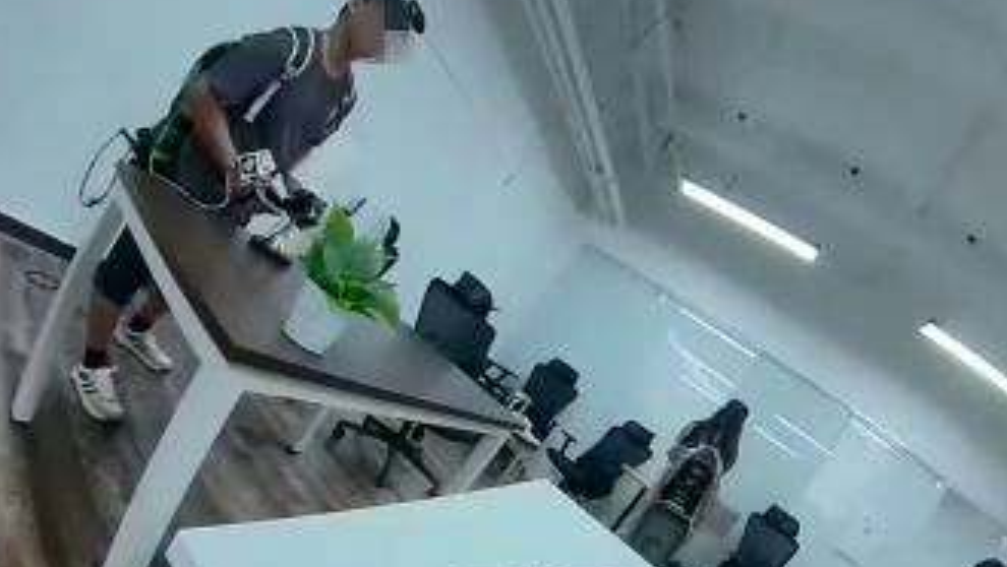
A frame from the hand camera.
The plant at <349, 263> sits 71 cm from the camera.
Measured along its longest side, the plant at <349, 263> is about 18 cm.
